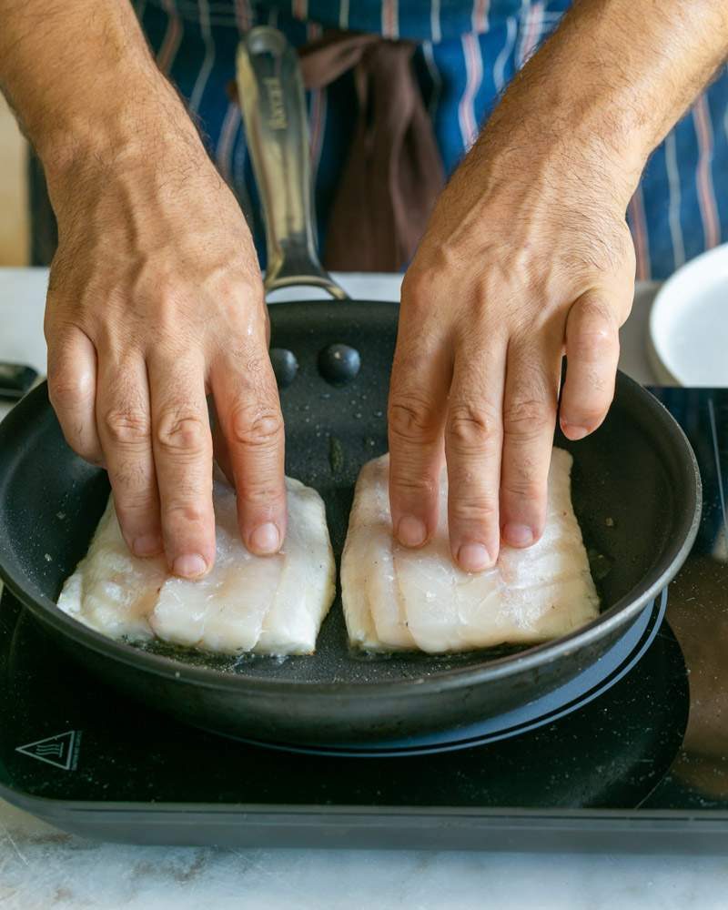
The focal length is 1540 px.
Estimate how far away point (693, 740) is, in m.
0.571
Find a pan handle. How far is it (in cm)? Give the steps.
Pixel: (280, 156)
Edge pixels: (261, 25), (302, 282)
Size in pixels = √((302 − 261)² + (282 − 25)²) = 260 px
Real size ≈ 13.5 cm
Depth = focal length × real size ÷ size in pixels = 1540 × 13.5 ÷ 260 = 80.0 cm
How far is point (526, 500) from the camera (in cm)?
61.5
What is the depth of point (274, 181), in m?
0.795
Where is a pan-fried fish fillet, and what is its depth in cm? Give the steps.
Pixel: (219, 596)
Edge pixels: (58, 599), (334, 577)
Size in pixels = √((334 − 58)² + (599 − 577)²) = 277 px
Real size ≈ 11.5 cm
Depth = focal length × real size ÷ size in pixels = 1540 × 11.5 ÷ 277 = 63.9 cm
